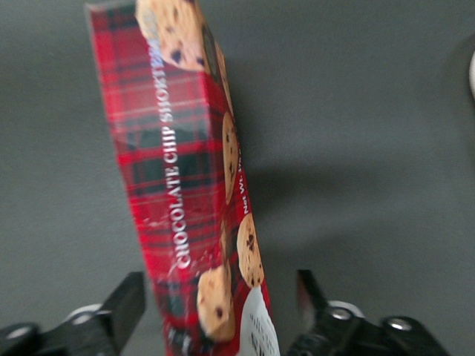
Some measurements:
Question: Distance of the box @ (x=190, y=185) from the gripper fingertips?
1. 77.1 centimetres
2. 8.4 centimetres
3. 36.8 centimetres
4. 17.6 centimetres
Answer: 2.

